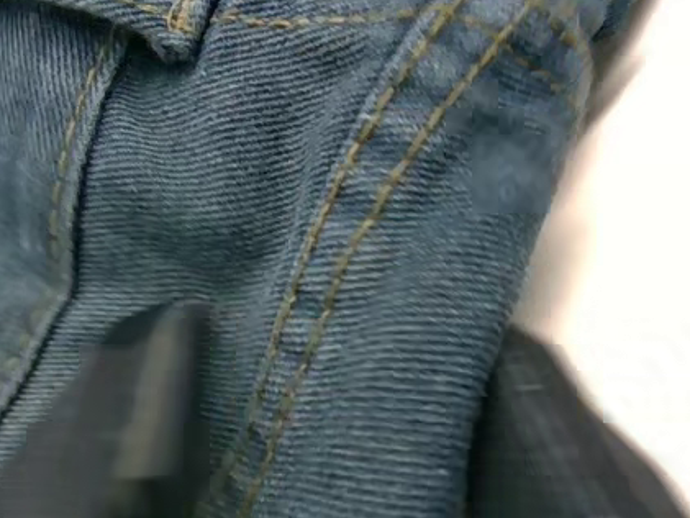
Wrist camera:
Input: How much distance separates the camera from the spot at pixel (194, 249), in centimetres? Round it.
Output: roughly 9 cm
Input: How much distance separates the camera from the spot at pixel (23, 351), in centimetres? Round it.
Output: roughly 9 cm
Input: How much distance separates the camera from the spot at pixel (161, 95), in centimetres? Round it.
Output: roughly 9 cm
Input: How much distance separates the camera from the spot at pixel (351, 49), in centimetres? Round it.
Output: roughly 8 cm
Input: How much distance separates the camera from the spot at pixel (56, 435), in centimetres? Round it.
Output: roughly 6 cm
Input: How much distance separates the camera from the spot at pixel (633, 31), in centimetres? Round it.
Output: roughly 13 cm
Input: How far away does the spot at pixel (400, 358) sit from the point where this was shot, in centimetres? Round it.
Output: roughly 7 cm
